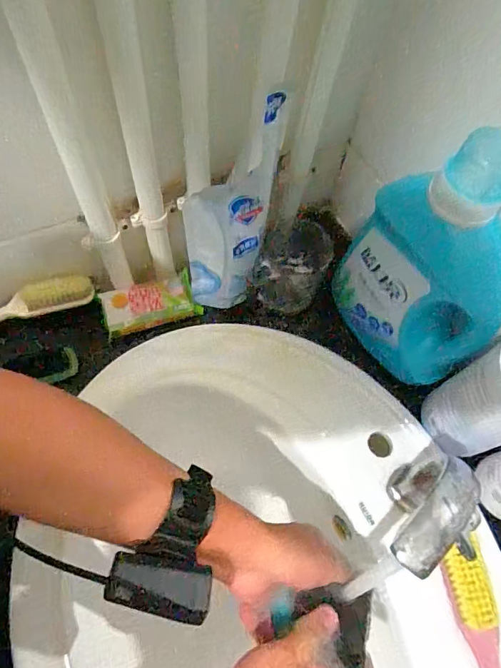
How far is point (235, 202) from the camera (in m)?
0.446
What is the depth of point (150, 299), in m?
0.529
